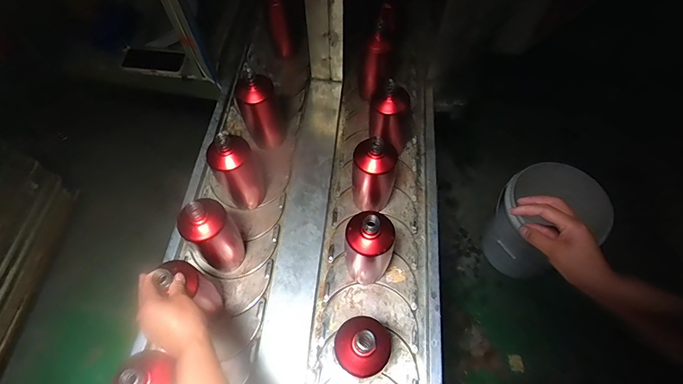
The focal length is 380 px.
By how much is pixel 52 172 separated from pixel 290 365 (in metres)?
1.26

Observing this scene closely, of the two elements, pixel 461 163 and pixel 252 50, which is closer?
pixel 252 50

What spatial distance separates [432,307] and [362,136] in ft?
1.41

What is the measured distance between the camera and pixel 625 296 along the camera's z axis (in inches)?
17.11

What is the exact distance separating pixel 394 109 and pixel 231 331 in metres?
0.51

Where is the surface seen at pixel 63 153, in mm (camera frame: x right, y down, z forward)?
(-1021, -142, 1397)

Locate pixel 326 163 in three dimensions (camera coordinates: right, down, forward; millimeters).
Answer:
(-33, -64, 869)

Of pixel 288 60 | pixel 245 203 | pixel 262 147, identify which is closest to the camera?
pixel 245 203

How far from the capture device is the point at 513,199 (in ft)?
4.07

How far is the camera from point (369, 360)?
19.71 inches

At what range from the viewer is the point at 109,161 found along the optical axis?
1.48 meters

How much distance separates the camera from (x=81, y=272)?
4.735 ft

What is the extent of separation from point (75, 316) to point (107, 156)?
1.995ft

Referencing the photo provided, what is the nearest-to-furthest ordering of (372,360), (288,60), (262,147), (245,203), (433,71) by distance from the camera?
(372,360)
(245,203)
(262,147)
(288,60)
(433,71)

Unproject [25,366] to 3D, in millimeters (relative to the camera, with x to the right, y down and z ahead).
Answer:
(-1069, 589, 1288)

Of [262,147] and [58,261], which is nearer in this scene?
[262,147]

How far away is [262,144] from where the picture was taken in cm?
87.3

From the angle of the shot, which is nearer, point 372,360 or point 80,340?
point 372,360

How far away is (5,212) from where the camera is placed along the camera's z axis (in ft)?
4.19

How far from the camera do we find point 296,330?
26.98 inches

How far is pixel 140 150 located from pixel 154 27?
466 millimetres

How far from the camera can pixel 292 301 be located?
2.325 feet

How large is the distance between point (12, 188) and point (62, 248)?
0.26m
